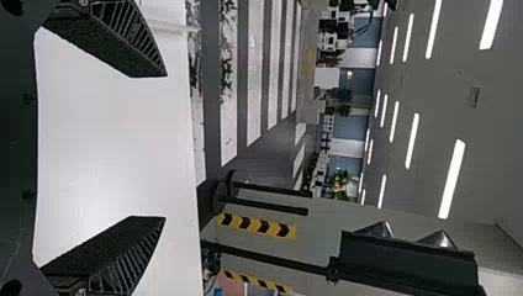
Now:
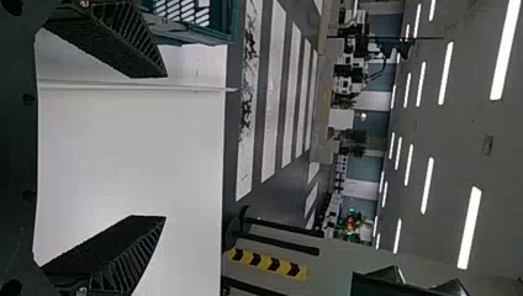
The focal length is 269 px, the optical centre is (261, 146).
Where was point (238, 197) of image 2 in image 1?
[224, 162]
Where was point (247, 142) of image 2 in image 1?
[229, 104]
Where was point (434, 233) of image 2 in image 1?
[417, 187]
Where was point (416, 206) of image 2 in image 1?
[400, 162]
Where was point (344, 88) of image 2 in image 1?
[330, 44]
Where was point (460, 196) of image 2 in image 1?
[445, 150]
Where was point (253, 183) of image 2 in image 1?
[238, 147]
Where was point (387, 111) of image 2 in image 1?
[373, 68]
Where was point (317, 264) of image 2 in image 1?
[306, 224]
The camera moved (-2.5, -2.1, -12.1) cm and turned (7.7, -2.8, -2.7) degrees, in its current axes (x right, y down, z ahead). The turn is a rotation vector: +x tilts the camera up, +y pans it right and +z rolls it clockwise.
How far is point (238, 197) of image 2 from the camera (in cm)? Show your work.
In image 1: (224, 162)
Lens distortion: small
With the camera's turn undone = (224, 162) rotated by (-7.7, 2.8, 2.7) degrees = (235, 197)
Shift in x = 235 - 238 = -3 px, too small to triangulate
Depth by eye ≈ 281.1 cm
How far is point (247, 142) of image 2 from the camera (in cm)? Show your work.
In image 1: (229, 104)
Lens distortion: small
With the camera's turn undone = (229, 104) rotated by (-7.7, 2.8, 2.7) degrees = (244, 139)
Shift in x = 244 - 247 = -3 px, too small to triangulate
Depth by eye ≈ 285.3 cm
